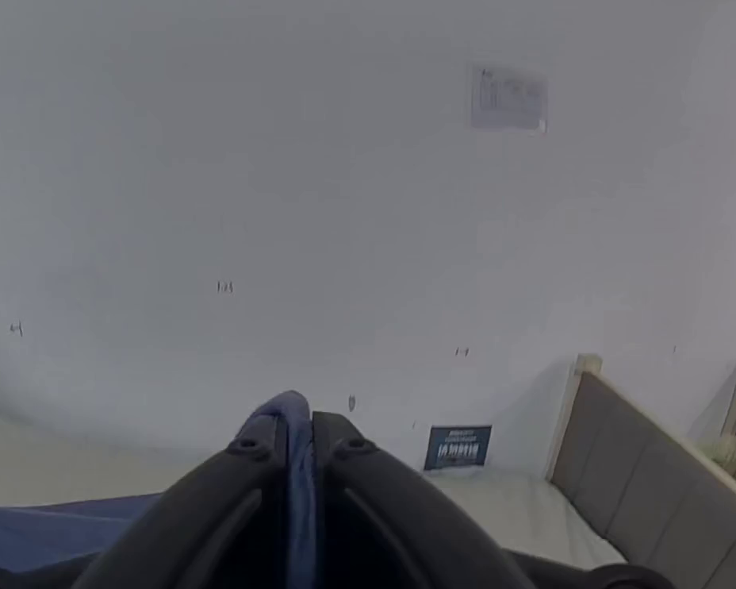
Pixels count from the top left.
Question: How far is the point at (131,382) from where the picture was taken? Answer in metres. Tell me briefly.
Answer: Maybe 1.09m.

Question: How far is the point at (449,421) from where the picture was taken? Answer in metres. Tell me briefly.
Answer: Maybe 1.20m.

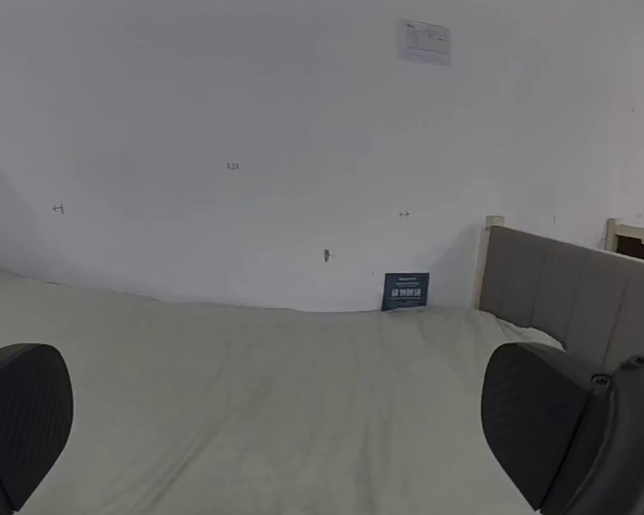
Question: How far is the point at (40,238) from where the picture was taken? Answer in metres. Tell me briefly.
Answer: Maybe 1.10m.

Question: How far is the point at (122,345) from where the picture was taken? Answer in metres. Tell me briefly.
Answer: Maybe 0.80m.

